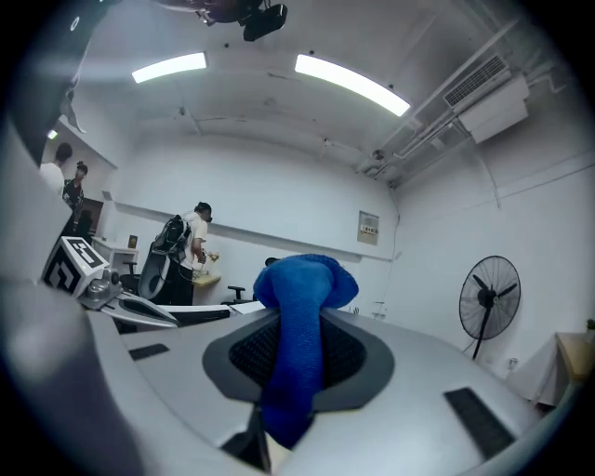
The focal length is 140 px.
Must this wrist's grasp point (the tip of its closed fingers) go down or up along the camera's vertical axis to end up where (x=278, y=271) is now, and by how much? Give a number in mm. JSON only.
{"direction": "up", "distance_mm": 28}

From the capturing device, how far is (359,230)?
7.802ft

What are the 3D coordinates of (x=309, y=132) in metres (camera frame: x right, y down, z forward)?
(0.143, -1.688, 1.925)

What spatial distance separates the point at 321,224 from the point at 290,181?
873 millimetres

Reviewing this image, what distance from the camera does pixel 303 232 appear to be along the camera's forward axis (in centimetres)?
218.5

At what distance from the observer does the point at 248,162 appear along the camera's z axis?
2130mm

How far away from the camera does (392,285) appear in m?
2.256

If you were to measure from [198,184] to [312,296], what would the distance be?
2643mm

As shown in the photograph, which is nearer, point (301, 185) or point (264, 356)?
point (264, 356)

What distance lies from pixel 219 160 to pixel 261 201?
3.562ft

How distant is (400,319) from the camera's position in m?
1.865

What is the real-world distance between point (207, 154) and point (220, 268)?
1.974 m

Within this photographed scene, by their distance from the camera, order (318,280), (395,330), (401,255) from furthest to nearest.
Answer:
(401,255), (318,280), (395,330)

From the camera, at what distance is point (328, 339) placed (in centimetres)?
8.2

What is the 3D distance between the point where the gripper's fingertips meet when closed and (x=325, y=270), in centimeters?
3.9

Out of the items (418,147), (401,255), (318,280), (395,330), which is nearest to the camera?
(395,330)

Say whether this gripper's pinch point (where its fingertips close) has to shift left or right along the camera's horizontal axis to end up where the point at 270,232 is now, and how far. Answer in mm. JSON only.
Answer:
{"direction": "left", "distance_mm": 445}

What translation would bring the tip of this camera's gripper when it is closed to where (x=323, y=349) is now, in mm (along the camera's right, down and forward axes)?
(23, 24, -23)

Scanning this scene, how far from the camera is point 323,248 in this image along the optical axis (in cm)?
227.9

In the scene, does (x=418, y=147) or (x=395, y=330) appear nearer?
(x=395, y=330)

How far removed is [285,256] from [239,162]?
1758mm

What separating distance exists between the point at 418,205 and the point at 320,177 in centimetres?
183.7

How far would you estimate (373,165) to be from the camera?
2.297 m

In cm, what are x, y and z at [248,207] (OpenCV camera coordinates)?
(-78.7, -47.3, 205.8)

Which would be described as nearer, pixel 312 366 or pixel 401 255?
pixel 312 366

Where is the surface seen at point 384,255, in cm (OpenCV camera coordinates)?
(158.8, 31.2, 241.7)

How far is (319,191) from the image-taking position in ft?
7.596
